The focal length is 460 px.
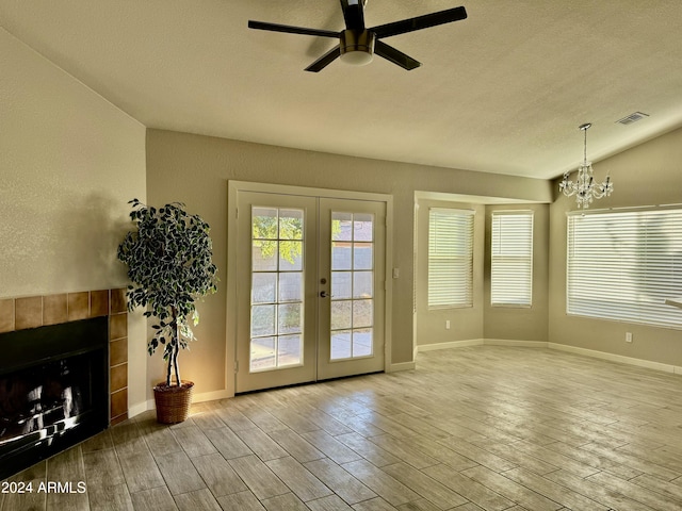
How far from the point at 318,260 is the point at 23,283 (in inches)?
103

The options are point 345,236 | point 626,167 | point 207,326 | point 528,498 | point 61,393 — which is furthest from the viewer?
point 626,167

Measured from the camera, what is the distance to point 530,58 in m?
3.46

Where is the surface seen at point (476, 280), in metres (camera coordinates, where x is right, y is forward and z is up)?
(2.08, 7.00, -0.38)

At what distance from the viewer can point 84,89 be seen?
329 cm

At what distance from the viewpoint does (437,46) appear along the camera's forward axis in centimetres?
319

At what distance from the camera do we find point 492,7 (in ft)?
9.27

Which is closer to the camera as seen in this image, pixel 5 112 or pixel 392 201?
pixel 5 112

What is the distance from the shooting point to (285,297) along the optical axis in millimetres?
4609

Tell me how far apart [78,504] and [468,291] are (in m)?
5.64

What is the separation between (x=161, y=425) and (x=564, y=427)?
3.24m

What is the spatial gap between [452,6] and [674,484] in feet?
10.4

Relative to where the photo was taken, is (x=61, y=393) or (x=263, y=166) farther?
(x=263, y=166)

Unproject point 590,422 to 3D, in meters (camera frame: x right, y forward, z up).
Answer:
(2.09, 3.84, -1.40)

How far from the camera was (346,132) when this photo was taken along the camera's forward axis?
447 centimetres

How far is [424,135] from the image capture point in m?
4.74

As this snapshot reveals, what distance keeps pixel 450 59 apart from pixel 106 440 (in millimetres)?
3762

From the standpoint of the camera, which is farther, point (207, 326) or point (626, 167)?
point (626, 167)

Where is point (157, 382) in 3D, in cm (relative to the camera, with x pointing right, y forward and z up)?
(-163, 407, -113)

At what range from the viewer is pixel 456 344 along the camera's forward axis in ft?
22.5

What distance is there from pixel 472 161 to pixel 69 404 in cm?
482

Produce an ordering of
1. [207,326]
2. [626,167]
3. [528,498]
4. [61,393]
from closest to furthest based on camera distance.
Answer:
1. [528,498]
2. [61,393]
3. [207,326]
4. [626,167]

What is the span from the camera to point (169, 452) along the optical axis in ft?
10.3
